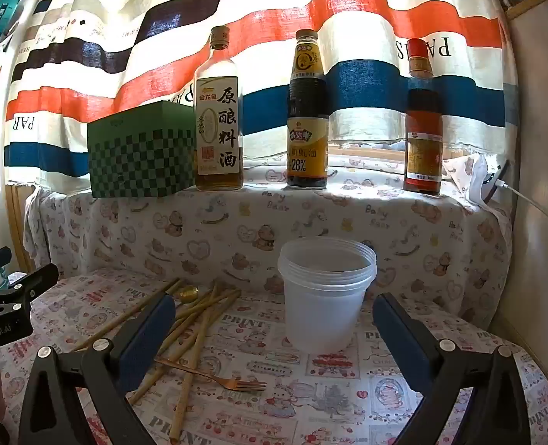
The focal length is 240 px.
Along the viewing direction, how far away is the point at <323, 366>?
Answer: ~201 millimeters
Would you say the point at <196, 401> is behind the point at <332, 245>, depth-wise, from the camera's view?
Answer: Nope
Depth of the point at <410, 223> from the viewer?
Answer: ~275 millimeters
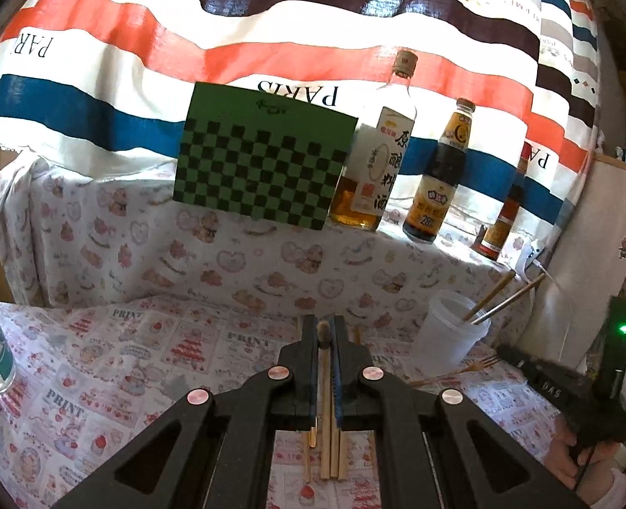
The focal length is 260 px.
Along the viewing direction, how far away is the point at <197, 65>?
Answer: ~255 millimeters
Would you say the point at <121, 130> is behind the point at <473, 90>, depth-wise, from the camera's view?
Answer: Nope
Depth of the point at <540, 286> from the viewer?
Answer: ~415 millimeters
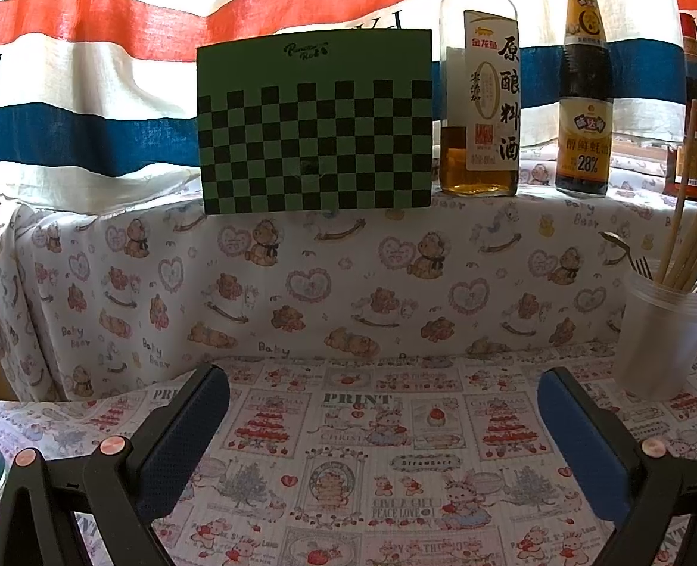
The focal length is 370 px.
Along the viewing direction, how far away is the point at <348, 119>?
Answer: ~235 millimeters
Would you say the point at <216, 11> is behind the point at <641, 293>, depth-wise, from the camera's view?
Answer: Yep
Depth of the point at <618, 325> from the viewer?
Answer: ~309 millimeters
